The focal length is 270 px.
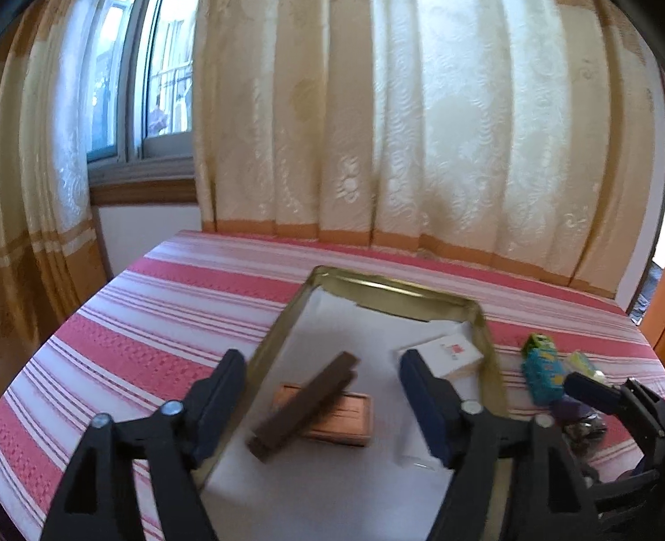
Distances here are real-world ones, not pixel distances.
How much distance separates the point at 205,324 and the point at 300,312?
0.363 feet

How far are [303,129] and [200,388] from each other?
42.0 centimetres

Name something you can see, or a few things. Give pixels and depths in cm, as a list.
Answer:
- dark brown bar [305,406]: 15.6 cm
- gold metal tray [280,321]: 22.9 cm
- flat copper-coloured box [344,419]: 17.2 cm

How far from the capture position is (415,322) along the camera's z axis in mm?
305

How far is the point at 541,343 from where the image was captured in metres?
0.25

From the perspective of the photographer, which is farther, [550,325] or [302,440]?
[550,325]

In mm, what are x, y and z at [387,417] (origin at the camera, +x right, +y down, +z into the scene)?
(46, 119, 193)

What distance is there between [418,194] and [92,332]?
52.5 cm

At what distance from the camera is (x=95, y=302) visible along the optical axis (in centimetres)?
27.1

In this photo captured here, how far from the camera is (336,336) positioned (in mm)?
271

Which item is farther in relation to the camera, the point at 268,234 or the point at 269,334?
the point at 268,234

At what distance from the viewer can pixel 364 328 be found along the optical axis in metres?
0.29

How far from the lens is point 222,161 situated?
434 millimetres

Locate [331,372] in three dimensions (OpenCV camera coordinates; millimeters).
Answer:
(-1, 71, 180)

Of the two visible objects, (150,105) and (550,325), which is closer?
(550,325)

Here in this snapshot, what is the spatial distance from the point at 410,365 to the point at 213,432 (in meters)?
0.08

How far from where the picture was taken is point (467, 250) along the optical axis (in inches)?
18.57

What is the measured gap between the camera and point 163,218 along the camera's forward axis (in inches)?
21.93
